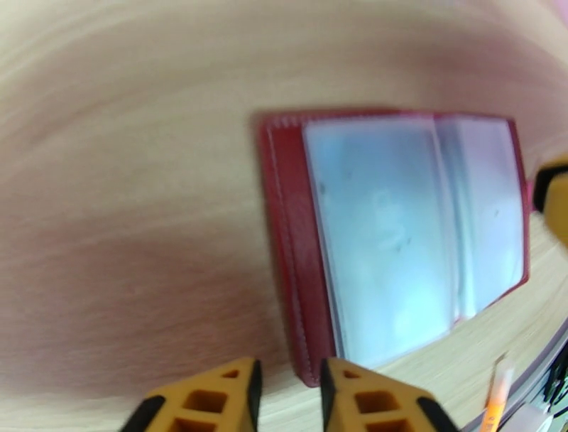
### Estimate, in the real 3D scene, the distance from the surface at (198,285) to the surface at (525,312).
The distance is about 0.221 m.

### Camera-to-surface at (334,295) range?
The depth is 0.104 m.

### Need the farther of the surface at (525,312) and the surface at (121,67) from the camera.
Probably the surface at (525,312).

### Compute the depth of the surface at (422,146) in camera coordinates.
About 0.108 m from the camera.

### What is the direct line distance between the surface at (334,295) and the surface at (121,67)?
About 0.117 m apart.

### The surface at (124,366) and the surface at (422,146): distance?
I get 0.147 m.

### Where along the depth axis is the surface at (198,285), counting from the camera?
About 0.100 m.

